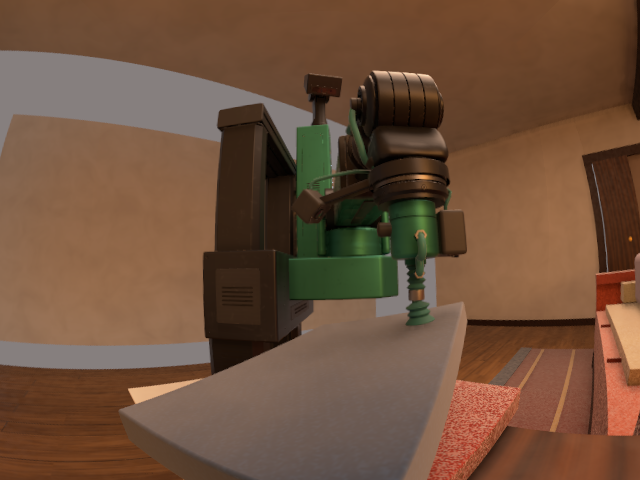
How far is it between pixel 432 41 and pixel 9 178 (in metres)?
5.156

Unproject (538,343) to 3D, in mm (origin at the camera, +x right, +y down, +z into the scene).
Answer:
(2489, 1179, 2519)

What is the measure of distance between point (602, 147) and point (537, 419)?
3.865 meters

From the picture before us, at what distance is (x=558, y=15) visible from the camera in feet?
4.499

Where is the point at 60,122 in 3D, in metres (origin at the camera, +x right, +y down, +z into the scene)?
(-3.553, -1.609, 2.627)

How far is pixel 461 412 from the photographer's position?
7.35 inches

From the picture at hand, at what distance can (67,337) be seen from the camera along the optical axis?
2.526 metres

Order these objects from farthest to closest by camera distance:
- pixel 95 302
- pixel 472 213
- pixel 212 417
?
pixel 472 213 → pixel 95 302 → pixel 212 417

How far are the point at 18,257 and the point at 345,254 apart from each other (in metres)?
4.100

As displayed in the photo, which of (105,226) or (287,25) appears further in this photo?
(105,226)

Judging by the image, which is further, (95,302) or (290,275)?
(95,302)

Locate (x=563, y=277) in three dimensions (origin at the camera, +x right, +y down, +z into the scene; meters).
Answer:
(3.418, 0.526, 3.064)

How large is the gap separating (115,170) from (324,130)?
11.834 ft

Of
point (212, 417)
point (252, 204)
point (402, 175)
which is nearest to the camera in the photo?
point (212, 417)

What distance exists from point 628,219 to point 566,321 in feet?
5.434

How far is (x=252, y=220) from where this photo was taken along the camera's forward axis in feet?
1.838

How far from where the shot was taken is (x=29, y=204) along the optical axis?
2.355 m

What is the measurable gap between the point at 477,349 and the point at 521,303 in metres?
1.477

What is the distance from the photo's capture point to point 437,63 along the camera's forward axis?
7.987 feet

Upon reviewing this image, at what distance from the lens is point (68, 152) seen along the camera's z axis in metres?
2.728

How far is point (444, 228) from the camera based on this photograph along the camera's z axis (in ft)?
0.696

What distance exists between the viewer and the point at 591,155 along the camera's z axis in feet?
8.797

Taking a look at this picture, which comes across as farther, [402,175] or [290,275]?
[290,275]
